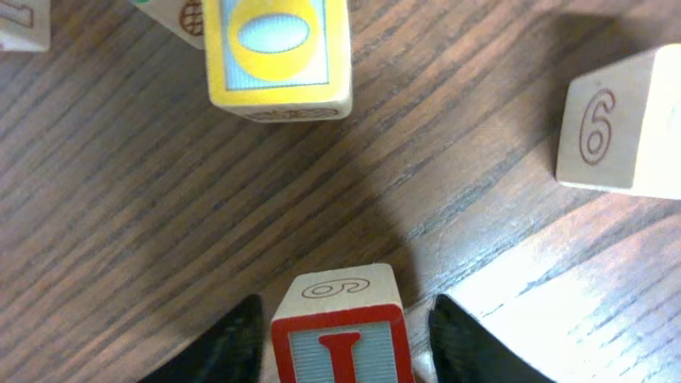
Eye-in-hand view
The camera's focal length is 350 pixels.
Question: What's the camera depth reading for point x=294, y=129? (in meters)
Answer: I'd estimate 0.103 metres.

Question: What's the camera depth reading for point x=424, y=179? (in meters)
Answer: I'd estimate 0.102 metres.

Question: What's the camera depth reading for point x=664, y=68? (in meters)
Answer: I'd estimate 0.068 metres.

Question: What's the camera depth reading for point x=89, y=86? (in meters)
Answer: I'd estimate 0.105 metres.

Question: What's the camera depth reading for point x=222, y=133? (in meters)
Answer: I'd estimate 0.104 metres.

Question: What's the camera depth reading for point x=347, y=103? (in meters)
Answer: I'd estimate 0.083 metres.

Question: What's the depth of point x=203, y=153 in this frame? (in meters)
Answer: It's about 0.105 metres away.

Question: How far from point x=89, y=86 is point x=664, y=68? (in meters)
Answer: I get 0.146 metres.

